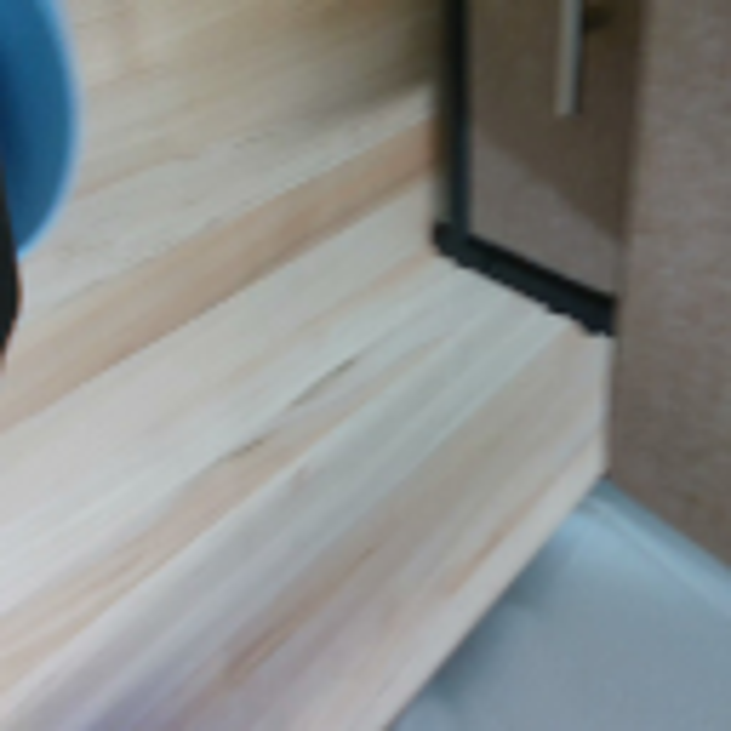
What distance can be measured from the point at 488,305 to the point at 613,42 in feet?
0.808

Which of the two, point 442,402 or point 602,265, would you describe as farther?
point 442,402

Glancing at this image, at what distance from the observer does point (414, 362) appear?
1.923 ft

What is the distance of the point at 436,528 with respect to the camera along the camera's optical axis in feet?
2.180

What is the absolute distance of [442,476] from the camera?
65.2 cm

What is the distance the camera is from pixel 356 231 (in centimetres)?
50.8

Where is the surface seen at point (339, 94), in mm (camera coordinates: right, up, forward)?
(-18, 134, 469)

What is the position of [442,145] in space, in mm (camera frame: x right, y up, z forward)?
(59, 127, 549)

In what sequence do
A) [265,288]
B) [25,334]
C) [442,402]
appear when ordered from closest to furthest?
[25,334]
[265,288]
[442,402]

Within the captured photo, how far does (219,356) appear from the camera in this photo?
1.475 feet

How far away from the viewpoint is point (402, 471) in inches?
23.93

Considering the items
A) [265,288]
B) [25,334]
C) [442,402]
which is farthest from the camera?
[442,402]

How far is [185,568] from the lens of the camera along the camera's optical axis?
1.539ft

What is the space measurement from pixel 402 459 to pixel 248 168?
25.1 cm

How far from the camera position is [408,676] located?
68.5 cm

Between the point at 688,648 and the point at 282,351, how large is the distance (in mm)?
577

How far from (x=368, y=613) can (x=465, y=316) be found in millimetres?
213

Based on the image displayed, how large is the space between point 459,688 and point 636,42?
0.517 metres

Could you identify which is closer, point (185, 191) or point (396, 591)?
point (185, 191)

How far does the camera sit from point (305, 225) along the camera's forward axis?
474 millimetres

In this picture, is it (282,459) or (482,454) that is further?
(482,454)

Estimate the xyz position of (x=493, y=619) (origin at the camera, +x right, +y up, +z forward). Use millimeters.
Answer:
(143, -216, 798)

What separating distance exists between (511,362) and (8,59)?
19.42 inches
